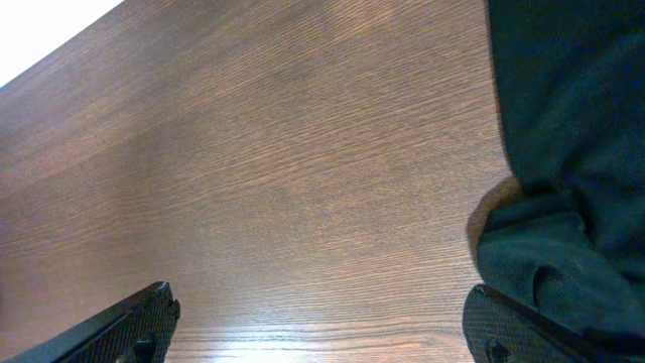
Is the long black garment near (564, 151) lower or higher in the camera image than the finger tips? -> Higher
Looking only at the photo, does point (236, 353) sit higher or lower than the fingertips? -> Lower
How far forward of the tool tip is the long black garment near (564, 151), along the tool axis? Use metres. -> Roughly 0.145 metres
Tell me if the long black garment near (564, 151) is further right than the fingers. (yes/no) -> Yes
